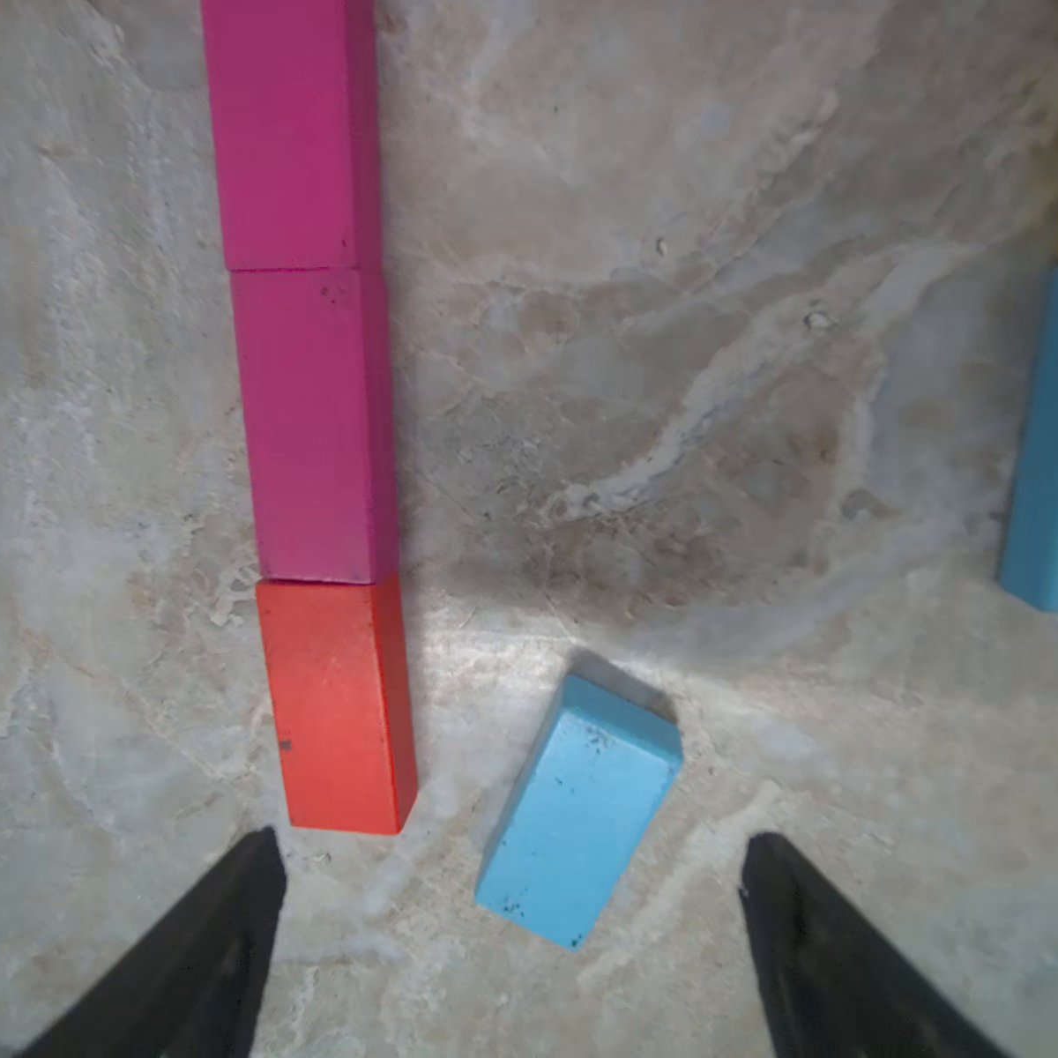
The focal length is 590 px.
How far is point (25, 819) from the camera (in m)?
0.183
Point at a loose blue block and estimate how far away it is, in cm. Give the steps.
Location: (574, 805)
Opposite edges: (518, 924), (642, 682)
Span in the image = sqrt((642 - 518)^2 + (924 - 682)^2) = 272 px
Real span: about 6.3 cm
Depth = focal length * real span / span in the image = 590 * 6.3 / 272 = 13.7 cm
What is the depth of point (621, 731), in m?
0.130
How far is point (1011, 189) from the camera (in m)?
0.108
